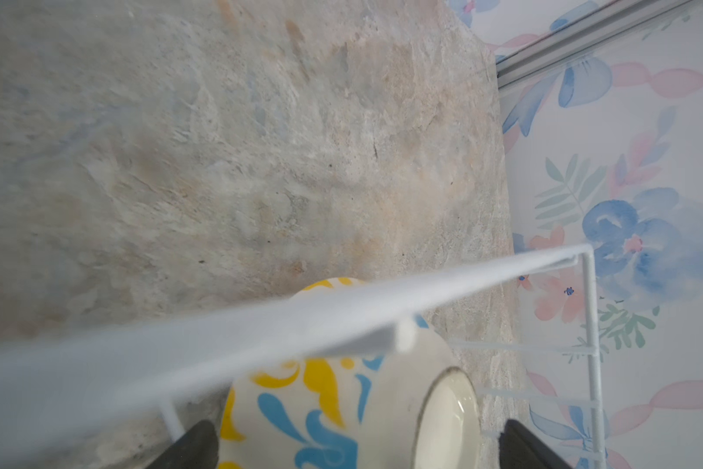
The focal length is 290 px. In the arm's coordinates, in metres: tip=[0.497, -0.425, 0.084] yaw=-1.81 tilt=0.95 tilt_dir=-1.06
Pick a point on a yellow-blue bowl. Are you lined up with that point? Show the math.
Yellow-blue bowl: pixel (331, 430)
Going straight down, the gripper lands at: (257, 396)
Gap right in the image: about -0.012 m, after correcting for the viewing angle (in raw pixels, the point is right of the landing spot)
Gap up in the image: about 0.006 m, after correcting for the viewing angle (in raw pixels, the point is below the landing spot)
Image right, in the arm's axes = (cos(yaw), sin(yaw)) = (cos(-1.81), sin(-1.81)) = (-0.237, -0.972)
Image up, in the arm's axes = (-sin(yaw), cos(yaw)) = (0.972, -0.237)
Move = gap right * image right + gap up * image up = -0.012 * (-0.237, -0.972) + 0.006 * (0.972, -0.237) = (0.009, 0.010) m
Target = tip + move = (0.497, -0.425) + (0.009, 0.010) = (0.506, -0.415) m
Length of the move = sqrt(0.009^2 + 0.010^2) = 0.013 m
Lined up (within 0.02 m)? 0.013 < 0.02, so yes
